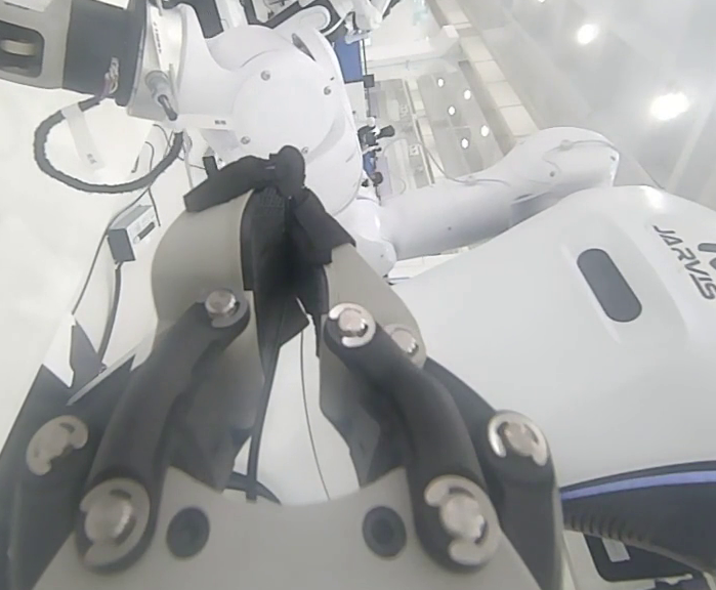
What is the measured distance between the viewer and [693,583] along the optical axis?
0.54m

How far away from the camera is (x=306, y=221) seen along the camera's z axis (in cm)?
11.8

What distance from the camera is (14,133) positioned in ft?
1.12

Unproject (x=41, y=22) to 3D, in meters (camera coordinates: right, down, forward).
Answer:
(-0.162, -0.139, 0.192)

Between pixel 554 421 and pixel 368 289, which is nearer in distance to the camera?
pixel 368 289

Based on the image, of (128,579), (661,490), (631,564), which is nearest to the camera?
(128,579)

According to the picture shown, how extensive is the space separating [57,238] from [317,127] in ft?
0.94

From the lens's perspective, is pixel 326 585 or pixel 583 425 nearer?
pixel 326 585

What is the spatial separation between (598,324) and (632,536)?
153mm

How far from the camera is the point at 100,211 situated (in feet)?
1.54

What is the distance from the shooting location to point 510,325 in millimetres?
420

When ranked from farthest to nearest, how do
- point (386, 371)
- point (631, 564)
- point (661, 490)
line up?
point (631, 564)
point (661, 490)
point (386, 371)

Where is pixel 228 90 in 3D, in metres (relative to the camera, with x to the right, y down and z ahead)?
(-0.078, -0.125, 0.249)

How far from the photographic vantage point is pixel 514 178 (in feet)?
1.82

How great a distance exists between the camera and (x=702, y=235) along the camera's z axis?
1.287 ft

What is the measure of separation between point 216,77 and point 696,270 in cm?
36.5

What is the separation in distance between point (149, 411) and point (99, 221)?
47.8 cm

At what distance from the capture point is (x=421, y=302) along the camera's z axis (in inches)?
18.49

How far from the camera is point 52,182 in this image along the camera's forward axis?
1.284ft

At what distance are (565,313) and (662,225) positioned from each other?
10.6 cm

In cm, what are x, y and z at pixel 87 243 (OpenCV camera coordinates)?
(-28.8, -5.7, 44.6)

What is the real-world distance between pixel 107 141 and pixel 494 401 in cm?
48.1

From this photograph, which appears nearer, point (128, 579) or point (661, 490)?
point (128, 579)
